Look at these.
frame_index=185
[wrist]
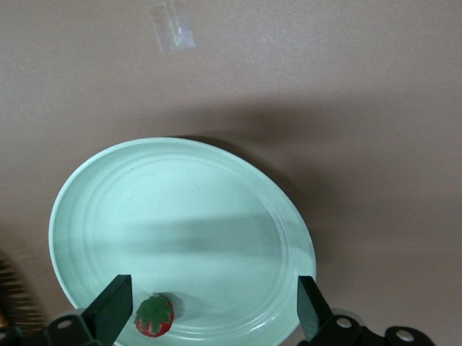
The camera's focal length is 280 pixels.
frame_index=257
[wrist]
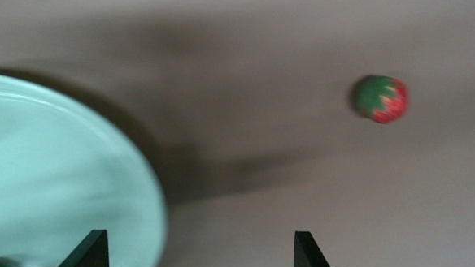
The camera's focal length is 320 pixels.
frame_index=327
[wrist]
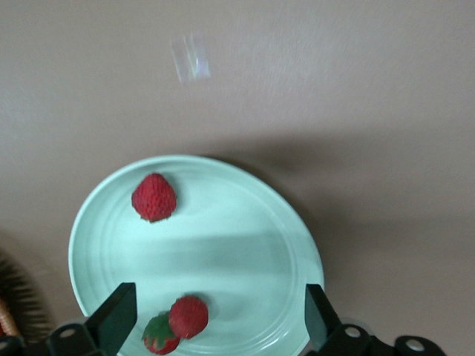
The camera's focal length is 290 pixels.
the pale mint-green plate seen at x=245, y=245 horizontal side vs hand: Right.
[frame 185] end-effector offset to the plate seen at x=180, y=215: Left 29 mm, up 28 mm, forward 51 mm.
